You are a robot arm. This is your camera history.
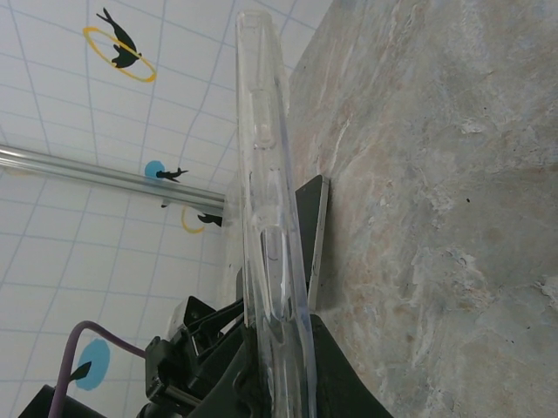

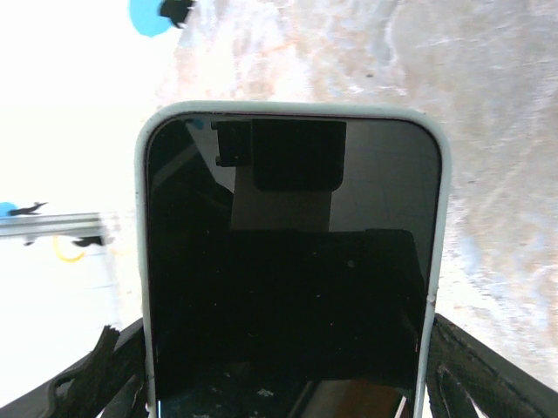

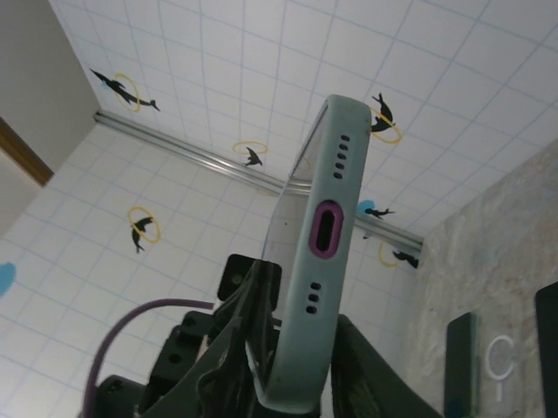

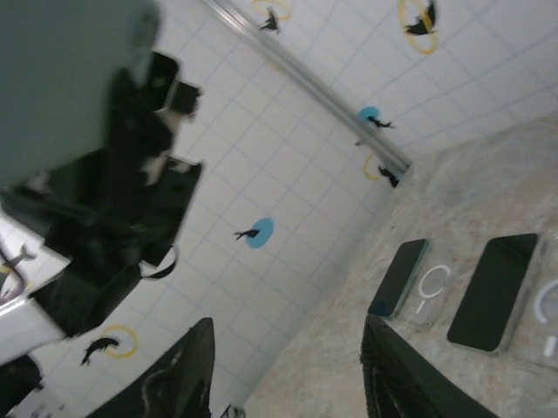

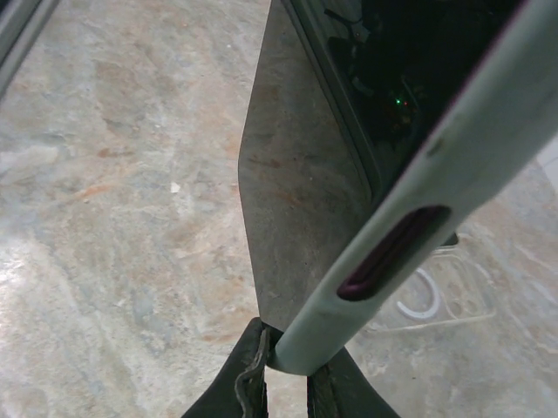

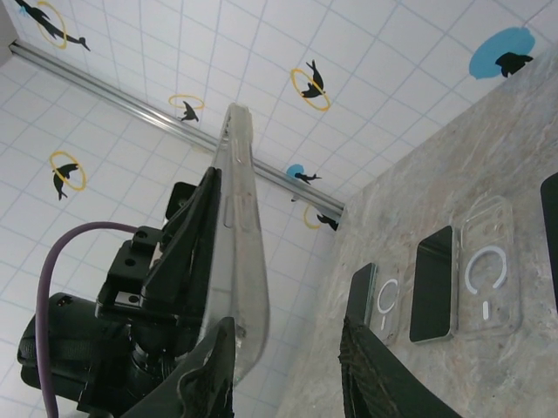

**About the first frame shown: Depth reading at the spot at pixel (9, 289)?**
60.7 centimetres

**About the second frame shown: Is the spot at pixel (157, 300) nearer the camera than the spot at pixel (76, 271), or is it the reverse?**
the spot at pixel (157, 300)

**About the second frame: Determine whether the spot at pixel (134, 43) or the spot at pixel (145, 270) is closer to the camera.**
the spot at pixel (145, 270)

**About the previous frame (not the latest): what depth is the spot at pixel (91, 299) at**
24.4 centimetres

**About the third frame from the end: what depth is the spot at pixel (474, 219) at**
49.8 centimetres

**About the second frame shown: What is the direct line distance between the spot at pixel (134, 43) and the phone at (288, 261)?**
43.6 centimetres

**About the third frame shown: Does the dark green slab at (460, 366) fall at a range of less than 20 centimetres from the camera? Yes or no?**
no

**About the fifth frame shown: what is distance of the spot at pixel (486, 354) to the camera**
31.9 centimetres

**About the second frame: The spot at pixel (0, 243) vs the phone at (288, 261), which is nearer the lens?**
the phone at (288, 261)

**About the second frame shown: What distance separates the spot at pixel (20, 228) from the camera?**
69.6 centimetres

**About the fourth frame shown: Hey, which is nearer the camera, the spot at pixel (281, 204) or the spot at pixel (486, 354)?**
the spot at pixel (486, 354)

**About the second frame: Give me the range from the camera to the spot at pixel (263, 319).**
8.5 centimetres

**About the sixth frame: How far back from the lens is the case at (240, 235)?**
12.4 centimetres

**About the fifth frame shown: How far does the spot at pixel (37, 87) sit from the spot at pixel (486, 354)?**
50.2 centimetres

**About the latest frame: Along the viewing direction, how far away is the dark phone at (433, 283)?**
41.6 centimetres

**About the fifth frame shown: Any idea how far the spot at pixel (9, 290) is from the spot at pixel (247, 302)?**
16.8 centimetres

